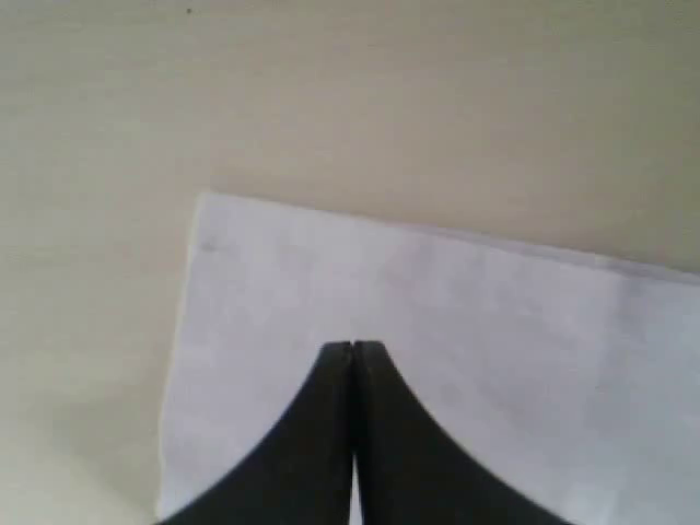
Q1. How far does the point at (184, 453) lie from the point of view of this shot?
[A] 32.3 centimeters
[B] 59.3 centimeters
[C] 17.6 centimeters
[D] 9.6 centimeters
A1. C

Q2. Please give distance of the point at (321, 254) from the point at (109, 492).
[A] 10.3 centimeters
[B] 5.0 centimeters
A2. A

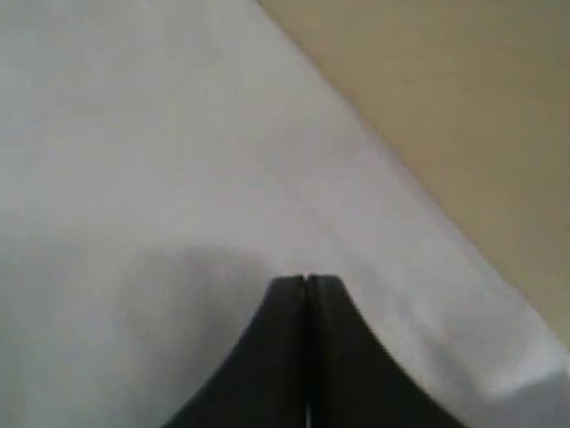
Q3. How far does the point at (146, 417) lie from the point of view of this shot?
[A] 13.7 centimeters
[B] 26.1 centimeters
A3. A

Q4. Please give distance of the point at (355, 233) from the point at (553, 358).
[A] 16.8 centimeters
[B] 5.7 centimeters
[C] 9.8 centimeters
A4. B

